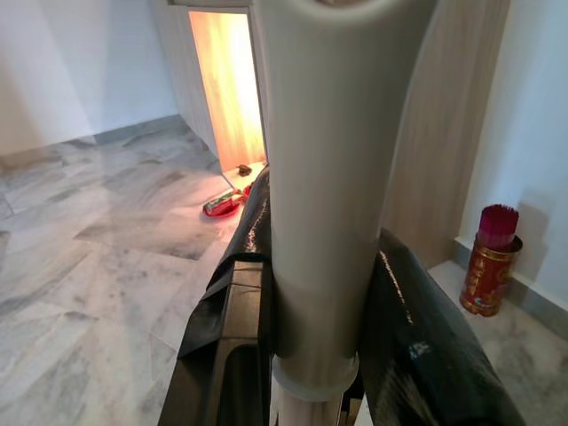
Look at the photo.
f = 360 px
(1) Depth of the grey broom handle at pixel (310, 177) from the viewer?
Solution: 57mm
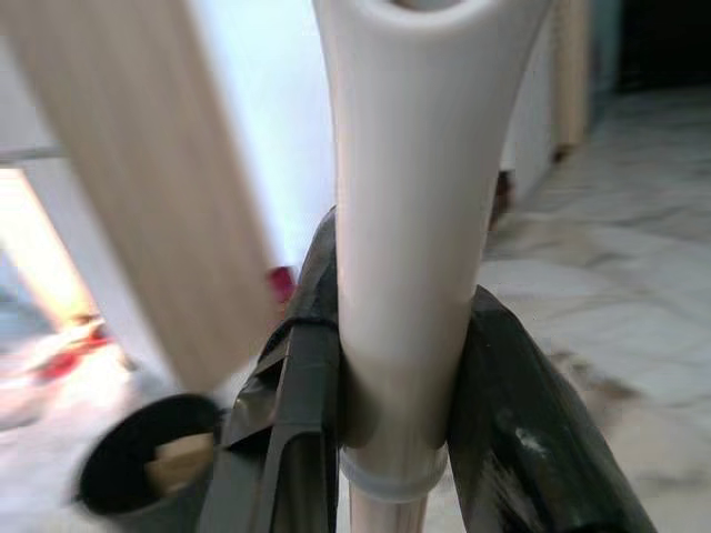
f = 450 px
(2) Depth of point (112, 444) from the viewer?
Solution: 883mm
